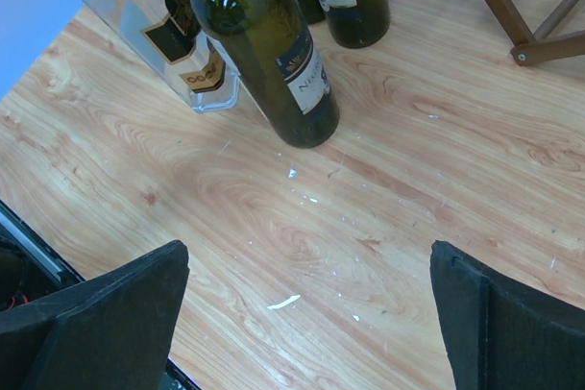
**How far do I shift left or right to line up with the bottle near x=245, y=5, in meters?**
0.049 meters left

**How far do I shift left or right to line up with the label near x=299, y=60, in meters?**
0.015 meters left

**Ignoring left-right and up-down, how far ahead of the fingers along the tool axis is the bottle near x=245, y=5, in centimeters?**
20.1 centimeters

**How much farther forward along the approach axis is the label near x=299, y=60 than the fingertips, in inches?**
8.6 inches

